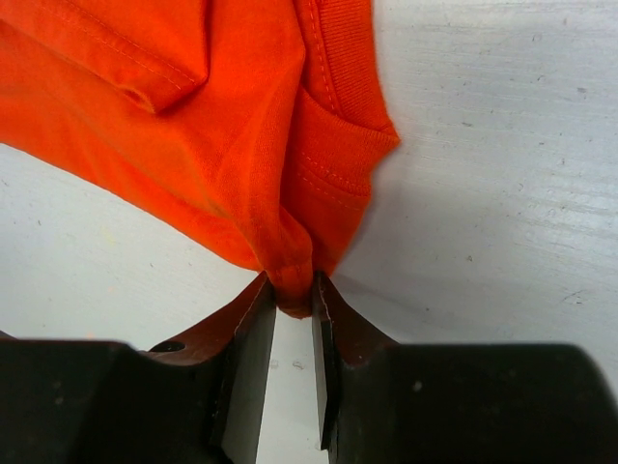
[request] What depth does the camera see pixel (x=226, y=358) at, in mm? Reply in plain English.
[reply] Pixel (x=226, y=358) sits about 68 mm away.
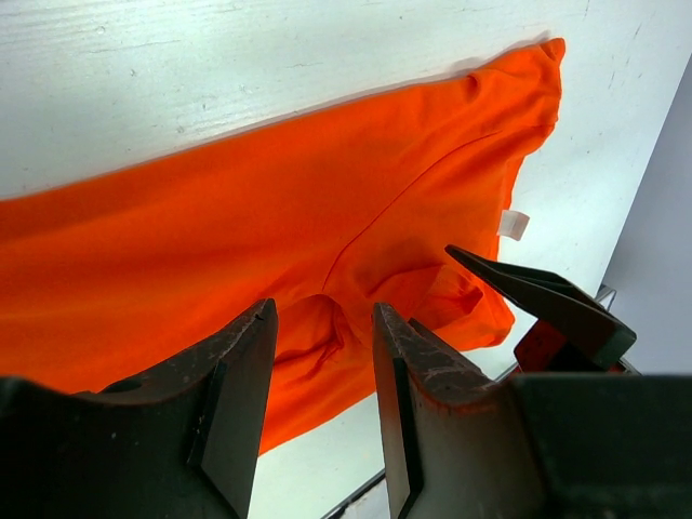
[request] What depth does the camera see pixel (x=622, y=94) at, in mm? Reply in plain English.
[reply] Pixel (x=622, y=94) sits about 430 mm away.
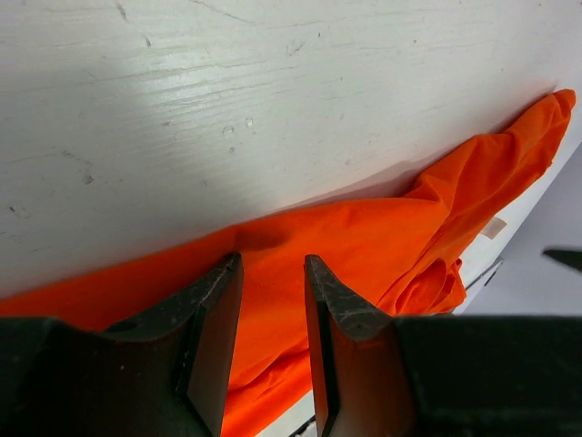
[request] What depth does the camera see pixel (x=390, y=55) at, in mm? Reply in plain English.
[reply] Pixel (x=390, y=55) sits about 140 mm away.
